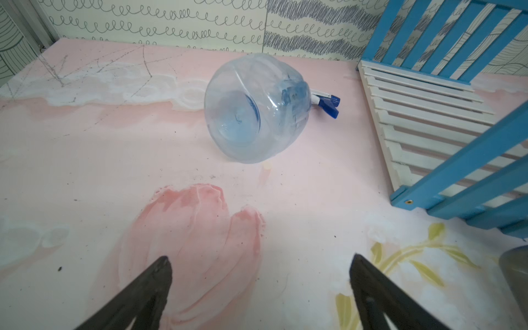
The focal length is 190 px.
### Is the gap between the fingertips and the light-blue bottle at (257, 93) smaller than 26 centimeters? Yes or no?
Yes.

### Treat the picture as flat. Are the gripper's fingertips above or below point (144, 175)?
Below.

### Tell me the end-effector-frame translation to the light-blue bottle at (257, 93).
0.2 centimeters left, 6.7 centimeters up, 8.6 centimeters forward.

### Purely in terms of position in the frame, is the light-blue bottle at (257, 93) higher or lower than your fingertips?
Higher.

